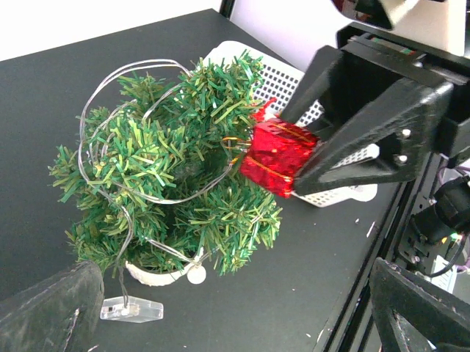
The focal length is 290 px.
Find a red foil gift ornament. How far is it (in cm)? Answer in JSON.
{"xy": [283, 146], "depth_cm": 15.9}
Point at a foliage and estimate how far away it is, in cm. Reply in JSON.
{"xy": [164, 157], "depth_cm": 19.0}
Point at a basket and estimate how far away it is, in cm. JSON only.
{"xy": [283, 77], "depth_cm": 60.1}
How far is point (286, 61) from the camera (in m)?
0.853
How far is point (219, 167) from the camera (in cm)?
22.5
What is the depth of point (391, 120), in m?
0.141
